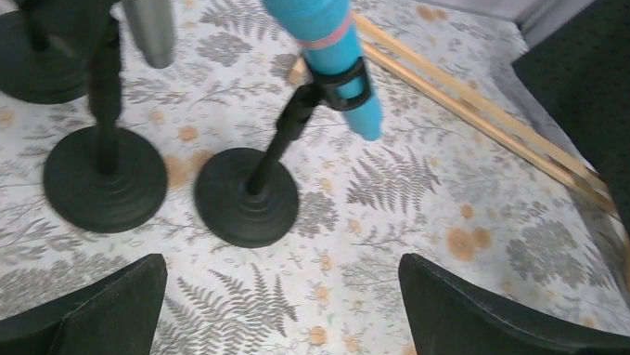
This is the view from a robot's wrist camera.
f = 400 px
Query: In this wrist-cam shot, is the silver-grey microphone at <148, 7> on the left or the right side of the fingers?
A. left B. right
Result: A
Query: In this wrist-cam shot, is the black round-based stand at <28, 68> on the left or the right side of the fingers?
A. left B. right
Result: A
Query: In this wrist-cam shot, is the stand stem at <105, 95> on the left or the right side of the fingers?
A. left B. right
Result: A
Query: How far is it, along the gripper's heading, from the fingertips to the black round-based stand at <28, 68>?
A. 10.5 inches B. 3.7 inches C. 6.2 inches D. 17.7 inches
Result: A
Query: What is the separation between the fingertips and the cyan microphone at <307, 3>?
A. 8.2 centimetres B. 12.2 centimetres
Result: B
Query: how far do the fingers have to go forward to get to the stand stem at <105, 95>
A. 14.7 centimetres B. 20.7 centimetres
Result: A
